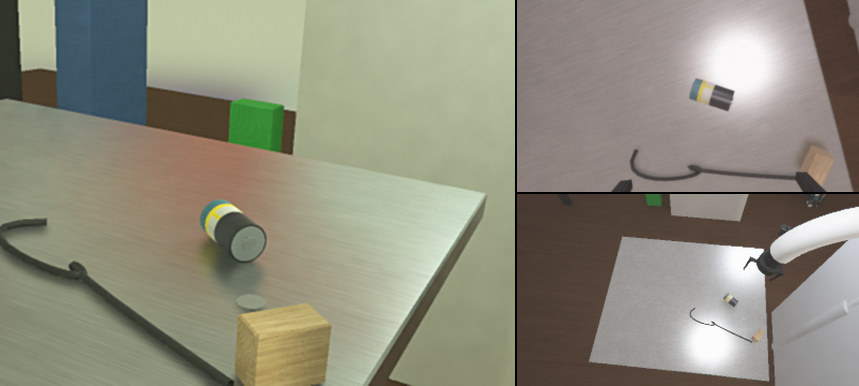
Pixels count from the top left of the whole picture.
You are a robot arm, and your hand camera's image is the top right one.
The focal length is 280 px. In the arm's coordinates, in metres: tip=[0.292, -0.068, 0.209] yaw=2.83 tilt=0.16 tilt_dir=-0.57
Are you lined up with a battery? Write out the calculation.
Battery: pixel (712, 94)
Going straight down, the gripper lands at: (739, 96)
Gap right in the picture ~ -0.036 m
Gap up in the picture ~ 0.008 m
Picture right, in the arm's axes = (cos(yaw), sin(yaw)) = (cos(2.83), sin(2.83)) = (-0.952, 0.307)
Picture up, in the arm's axes = (-sin(yaw), cos(yaw)) = (-0.307, -0.952)
Move = gap right * picture right + gap up * picture up = -0.036 * (-0.952, 0.307) + 0.008 * (-0.307, -0.952) = (0.032, -0.019) m
Target = tip + move = (0.292, -0.068) + (0.032, -0.019) = (0.324, -0.087) m
Distance to move = sqrt(0.032**2 + (-0.019)**2) = 0.037 m
Lined up (within 0.02 m)? 0.037 >= 0.02, so no
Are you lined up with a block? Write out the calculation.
Block: pixel (817, 164)
Going straight down, the gripper lands at: (739, 96)
Gap right in the picture ~ 0.112 m
Gap up in the picture ~ -0.094 m
Picture right, in the arm's axes = (cos(yaw), sin(yaw)) = (cos(2.83), sin(2.83)) = (-0.952, 0.307)
Picture up, in the arm's axes = (-sin(yaw), cos(yaw)) = (-0.307, -0.952)
Move = gap right * picture right + gap up * picture up = 0.112 * (-0.952, 0.307) + (-0.094) * (-0.307, -0.952) = (-0.078, 0.124) m
Target = tip + move = (0.292, -0.068) + (-0.078, 0.124) = (0.214, 0.056) m
Distance to move = sqrt((-0.078)**2 + 0.124**2) = 0.146 m
Lined up (within 0.02 m)? 0.146 >= 0.02, so no
